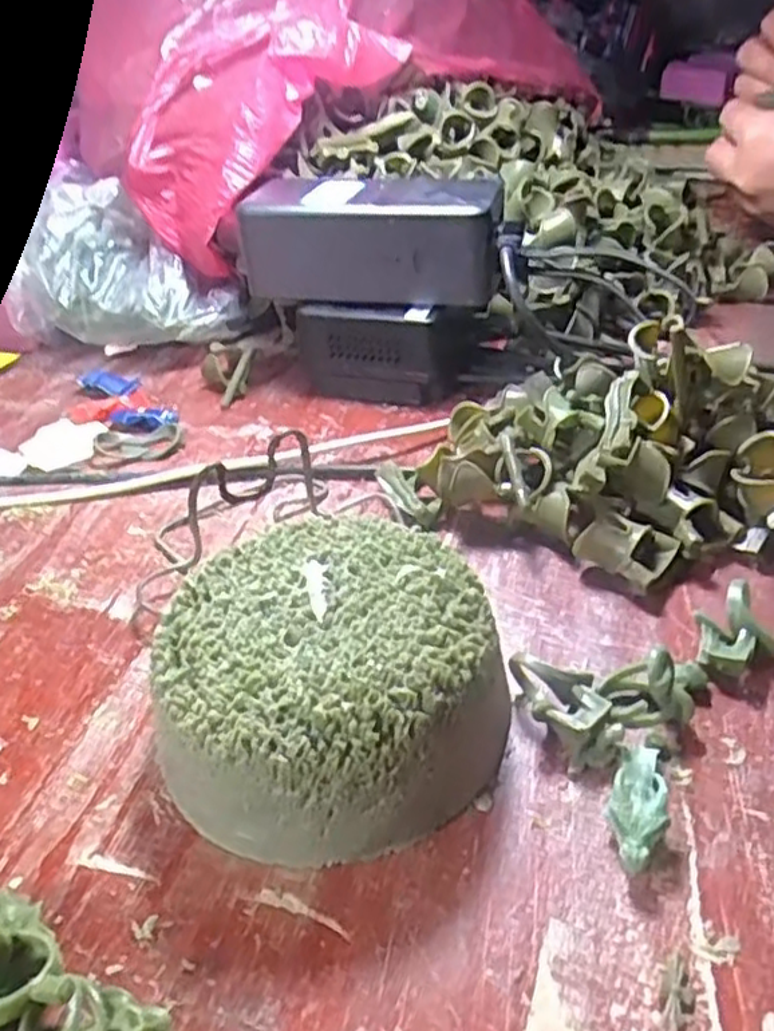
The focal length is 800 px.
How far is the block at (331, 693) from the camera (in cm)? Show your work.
Opposite edges: (150, 693), (509, 693)
Actual size ≈ 11.1 cm
Apparent size = 509 - 150 = 359 px
Distance from the camera = focal length · actual size / apparent size = 800 · 11.1 / 359 = 24.7 cm
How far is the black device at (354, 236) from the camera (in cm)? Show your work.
Opposite edges: (238, 237), (495, 244)
Actual size ≈ 13.1 cm
Apparent size = √((495 - 238)² + (244 - 237)²) = 257 px
Distance from the camera = focal length · actual size / apparent size = 800 · 13.1 / 257 = 40.8 cm
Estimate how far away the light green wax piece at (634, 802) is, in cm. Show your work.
Opposite edges: (634, 746), (639, 873)
Actual size ≈ 3.5 cm
Apparent size = √((639 - 634)² + (873 - 746)²) = 127 px
Distance from the camera = focal length · actual size / apparent size = 800 · 3.5 / 127 = 22.0 cm
